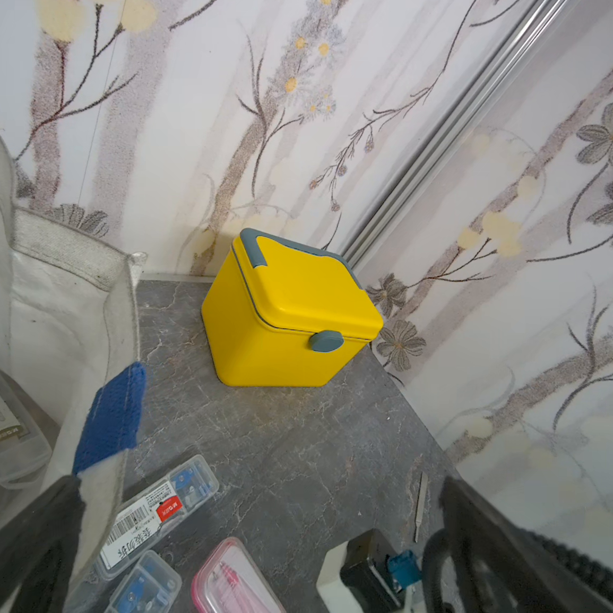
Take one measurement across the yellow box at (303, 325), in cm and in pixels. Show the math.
True span ≈ 23.3 cm
Edge pixels: (206, 296), (365, 344)
Span in the image = √((365 − 206)² + (344 − 296)²) = 166 px
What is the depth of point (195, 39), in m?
0.395
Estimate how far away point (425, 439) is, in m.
0.630
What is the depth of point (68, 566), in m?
0.089
